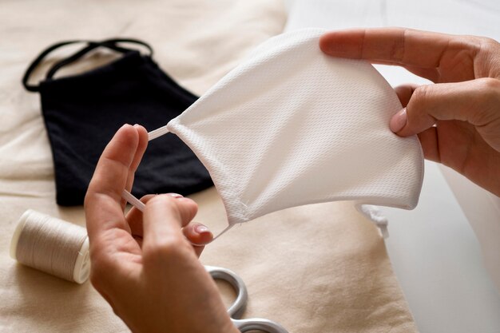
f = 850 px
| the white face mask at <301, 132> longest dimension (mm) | 140 |
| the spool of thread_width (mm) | 29 |
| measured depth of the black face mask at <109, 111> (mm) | 559 |
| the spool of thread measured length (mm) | 45 |
